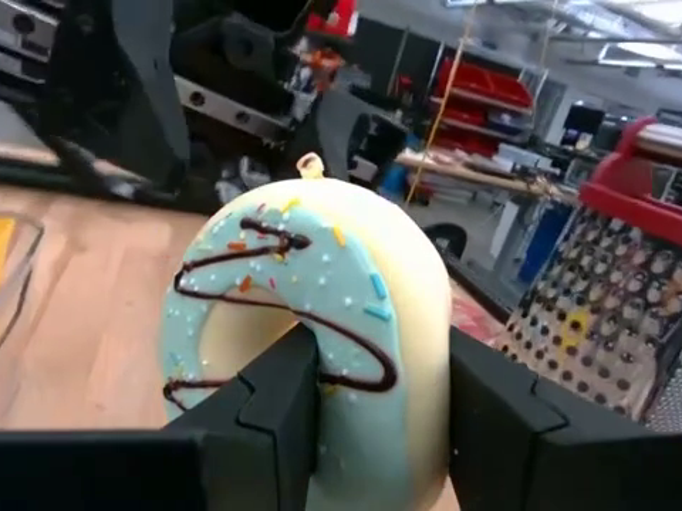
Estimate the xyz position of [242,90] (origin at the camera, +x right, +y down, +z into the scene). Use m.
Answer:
(-0.042, -0.071, 0.195)

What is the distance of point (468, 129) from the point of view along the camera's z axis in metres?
4.371

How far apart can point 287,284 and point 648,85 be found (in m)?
5.728

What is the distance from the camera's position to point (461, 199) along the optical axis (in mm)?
4389

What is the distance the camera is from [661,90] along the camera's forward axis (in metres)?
4.617

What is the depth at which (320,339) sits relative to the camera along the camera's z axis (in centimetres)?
8.9

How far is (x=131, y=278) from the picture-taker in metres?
0.439

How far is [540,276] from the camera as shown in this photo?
36.9cm

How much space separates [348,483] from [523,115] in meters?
5.032

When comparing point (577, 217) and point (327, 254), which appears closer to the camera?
point (327, 254)

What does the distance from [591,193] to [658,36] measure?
17.989 ft

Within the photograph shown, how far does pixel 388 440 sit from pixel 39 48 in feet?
0.575

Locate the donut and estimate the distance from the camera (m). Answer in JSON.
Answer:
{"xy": [358, 315], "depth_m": 0.085}

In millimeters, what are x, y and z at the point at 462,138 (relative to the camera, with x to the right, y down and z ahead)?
(1157, -1121, 4423)

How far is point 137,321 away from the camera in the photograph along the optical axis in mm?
380

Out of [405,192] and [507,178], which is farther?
[405,192]

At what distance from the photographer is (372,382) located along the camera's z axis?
0.273 ft

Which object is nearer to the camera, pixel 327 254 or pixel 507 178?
pixel 327 254
